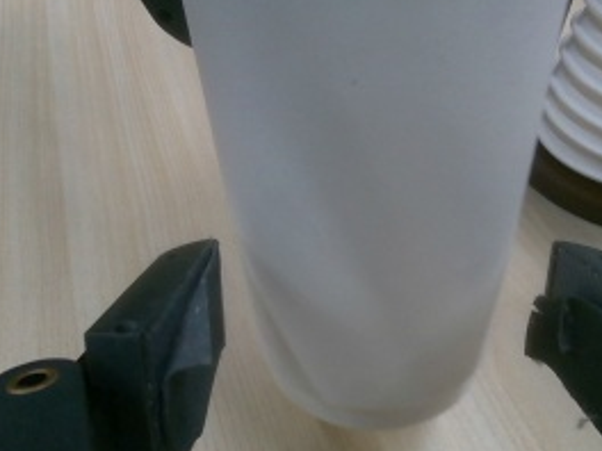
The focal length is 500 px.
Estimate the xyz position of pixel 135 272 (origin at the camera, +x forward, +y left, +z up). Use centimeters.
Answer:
(18.6, 6.0, -1.7)

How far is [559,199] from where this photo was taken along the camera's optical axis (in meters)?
0.226

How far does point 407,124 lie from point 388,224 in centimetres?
1.6

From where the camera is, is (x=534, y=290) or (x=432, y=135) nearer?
(x=432, y=135)

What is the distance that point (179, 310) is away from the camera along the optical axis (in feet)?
0.243

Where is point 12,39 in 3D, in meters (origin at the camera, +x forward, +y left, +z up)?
(0.289, 0.160, 0.104)

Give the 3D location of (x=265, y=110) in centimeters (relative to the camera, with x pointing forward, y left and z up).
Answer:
(6.7, 0.5, 1.5)

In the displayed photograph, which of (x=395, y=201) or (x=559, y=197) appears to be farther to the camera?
(x=559, y=197)

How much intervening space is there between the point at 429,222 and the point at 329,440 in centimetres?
10.0

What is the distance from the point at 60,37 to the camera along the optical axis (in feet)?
0.973

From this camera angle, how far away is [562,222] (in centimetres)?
22.1

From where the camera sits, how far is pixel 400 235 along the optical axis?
73mm

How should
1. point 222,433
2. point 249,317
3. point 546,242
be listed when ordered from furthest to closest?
point 546,242
point 249,317
point 222,433

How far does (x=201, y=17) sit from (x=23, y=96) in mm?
227

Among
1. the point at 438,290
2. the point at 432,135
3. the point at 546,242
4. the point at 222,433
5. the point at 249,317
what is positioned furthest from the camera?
the point at 546,242

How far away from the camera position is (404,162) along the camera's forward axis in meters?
0.066

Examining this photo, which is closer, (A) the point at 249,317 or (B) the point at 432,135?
(B) the point at 432,135

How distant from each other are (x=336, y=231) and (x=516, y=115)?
32mm

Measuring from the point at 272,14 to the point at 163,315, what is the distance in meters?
0.042

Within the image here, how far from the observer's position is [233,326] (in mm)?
173

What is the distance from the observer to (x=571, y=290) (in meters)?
0.076

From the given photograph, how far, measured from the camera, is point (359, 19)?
0.185 feet
